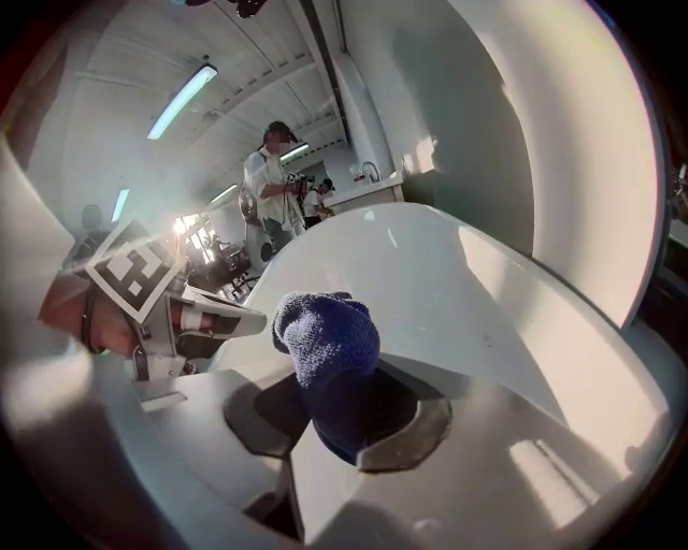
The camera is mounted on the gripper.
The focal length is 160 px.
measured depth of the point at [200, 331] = 11.8cm
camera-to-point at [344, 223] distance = 84.6cm
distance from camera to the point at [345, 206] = 100.9cm
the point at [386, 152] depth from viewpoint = 142.3cm
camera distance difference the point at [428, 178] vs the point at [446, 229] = 39.0cm
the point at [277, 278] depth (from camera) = 58.5cm
